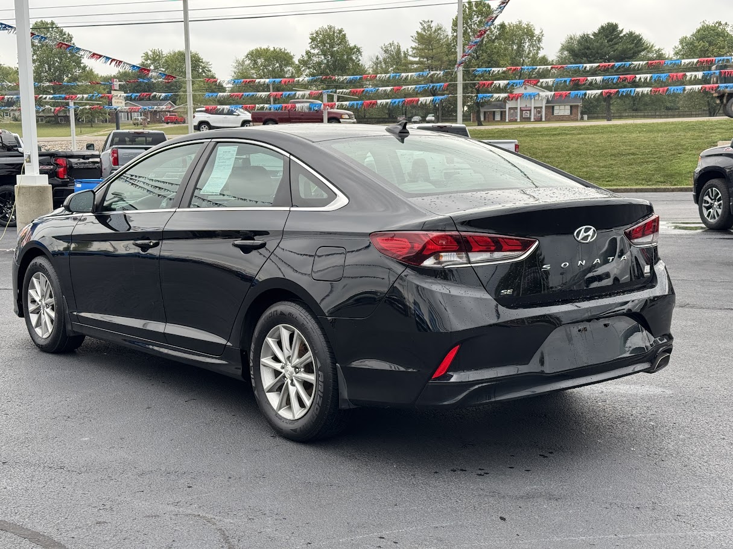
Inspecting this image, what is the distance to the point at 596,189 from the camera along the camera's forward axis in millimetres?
4781

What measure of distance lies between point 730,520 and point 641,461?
74 centimetres

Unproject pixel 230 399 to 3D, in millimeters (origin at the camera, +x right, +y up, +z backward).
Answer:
(-851, -779, -5492)

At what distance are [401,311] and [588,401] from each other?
6.01 ft

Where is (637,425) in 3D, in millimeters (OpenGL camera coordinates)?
(1479, -825, -4793)

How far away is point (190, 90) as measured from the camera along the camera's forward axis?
37.0m

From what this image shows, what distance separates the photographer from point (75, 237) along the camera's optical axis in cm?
621

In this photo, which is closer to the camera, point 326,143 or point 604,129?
point 326,143

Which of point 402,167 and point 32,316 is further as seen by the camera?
point 32,316

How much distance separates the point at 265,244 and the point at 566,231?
1554 mm

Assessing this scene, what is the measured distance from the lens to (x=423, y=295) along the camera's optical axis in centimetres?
392

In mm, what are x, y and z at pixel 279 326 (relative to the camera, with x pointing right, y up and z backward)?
(-453, -274, -4590)

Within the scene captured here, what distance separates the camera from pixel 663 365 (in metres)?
4.60

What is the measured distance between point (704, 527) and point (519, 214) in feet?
5.01

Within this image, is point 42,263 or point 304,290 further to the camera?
point 42,263

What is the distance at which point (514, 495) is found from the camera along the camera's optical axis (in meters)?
3.84

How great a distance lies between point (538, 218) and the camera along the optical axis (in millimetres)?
4062

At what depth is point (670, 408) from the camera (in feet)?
16.7

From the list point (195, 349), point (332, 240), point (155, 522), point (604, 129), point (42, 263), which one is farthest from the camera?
point (604, 129)

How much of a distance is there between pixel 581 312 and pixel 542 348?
0.28 m

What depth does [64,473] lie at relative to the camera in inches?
166

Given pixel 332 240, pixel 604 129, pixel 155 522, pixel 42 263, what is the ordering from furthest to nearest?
pixel 604 129, pixel 42 263, pixel 332 240, pixel 155 522

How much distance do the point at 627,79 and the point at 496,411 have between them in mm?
37041
